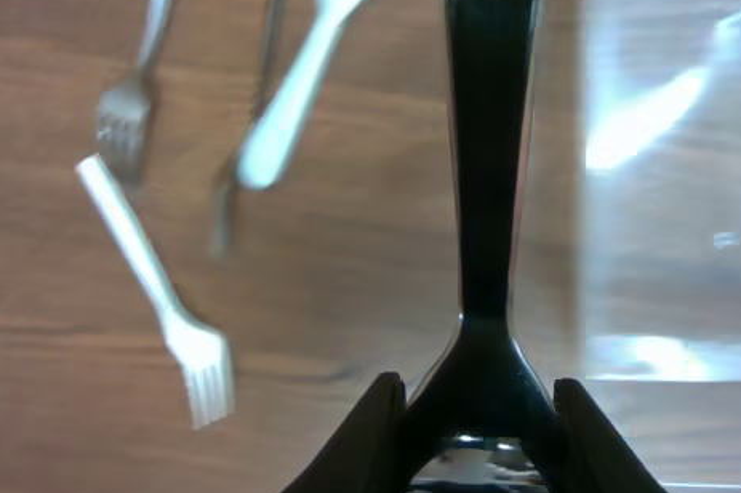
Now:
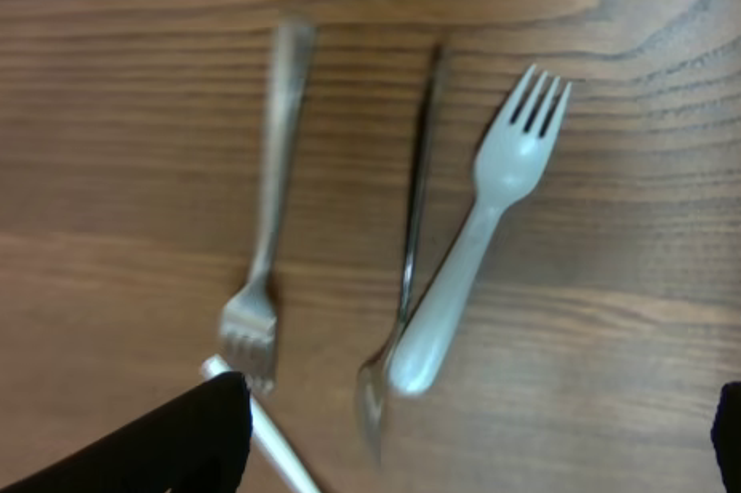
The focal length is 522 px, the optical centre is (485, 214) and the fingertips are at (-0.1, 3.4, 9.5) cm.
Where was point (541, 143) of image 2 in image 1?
out of view
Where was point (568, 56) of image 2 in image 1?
out of view
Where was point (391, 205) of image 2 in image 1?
[255, 19]
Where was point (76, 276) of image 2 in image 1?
out of view
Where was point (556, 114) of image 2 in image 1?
out of view
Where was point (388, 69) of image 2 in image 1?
out of view
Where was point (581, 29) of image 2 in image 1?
out of view
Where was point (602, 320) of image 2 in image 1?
[418, 126]
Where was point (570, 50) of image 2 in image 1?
out of view
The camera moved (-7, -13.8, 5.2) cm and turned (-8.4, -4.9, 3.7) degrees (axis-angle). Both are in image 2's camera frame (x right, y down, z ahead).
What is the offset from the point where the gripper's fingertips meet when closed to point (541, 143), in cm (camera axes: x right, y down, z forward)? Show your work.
Match in image 1: out of view, so can't triangulate
Depth by eye ~ 20.3 cm
Right of the camera = (x - centre x) * depth / focal length = (541 - 485) * 20.3 / 522 = 2.2 cm
Down from the camera = (y - centre y) * depth / focal length = (143 - 214) * 20.3 / 522 = -2.8 cm
Offset = (right, down, depth) - fingertips = (2.2, -2.8, 20.3) - (-0.1, 3.4, 9.5) = (2.3, -6.2, 10.8) cm
Between the fingers? no
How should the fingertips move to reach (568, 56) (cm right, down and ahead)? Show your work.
Match in image 1: out of view, so can't triangulate
Depth by eye ~ 19.9 cm
Right of the camera = (x - centre x) * depth / focal length = (568 - 485) * 19.9 / 522 = 3.2 cm
Down from the camera = (y - centre y) * depth / focal length = (56 - 214) * 19.9 / 522 = -6.0 cm
Offset = (right, down, depth) - fingertips = (3.2, -6.0, 19.9) - (-0.1, 3.4, 9.5) = (3.3, -9.4, 10.4) cm
Between the fingers? no
